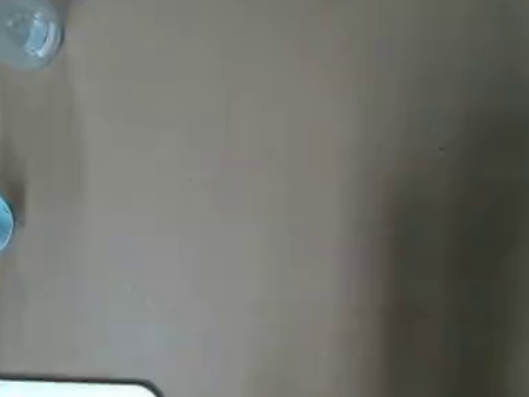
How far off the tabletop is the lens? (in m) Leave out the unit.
0.634

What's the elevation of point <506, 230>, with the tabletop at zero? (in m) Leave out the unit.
0.000

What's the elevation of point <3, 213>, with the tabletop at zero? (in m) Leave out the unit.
0.019

